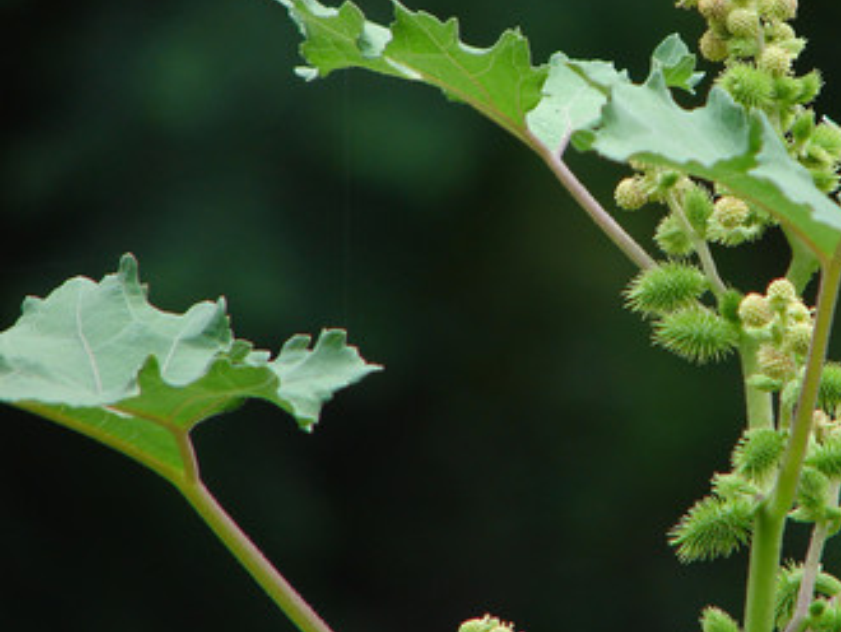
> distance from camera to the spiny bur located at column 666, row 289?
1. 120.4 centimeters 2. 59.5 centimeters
2
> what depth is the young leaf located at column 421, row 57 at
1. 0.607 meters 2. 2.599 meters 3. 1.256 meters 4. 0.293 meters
1
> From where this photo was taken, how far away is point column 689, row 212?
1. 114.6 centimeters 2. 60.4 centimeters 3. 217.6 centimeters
2
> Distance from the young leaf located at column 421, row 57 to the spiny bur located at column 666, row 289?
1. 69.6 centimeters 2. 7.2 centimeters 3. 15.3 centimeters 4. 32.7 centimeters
2
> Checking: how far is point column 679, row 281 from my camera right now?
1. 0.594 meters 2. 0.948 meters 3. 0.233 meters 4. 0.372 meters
1
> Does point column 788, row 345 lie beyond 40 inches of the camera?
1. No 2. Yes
1
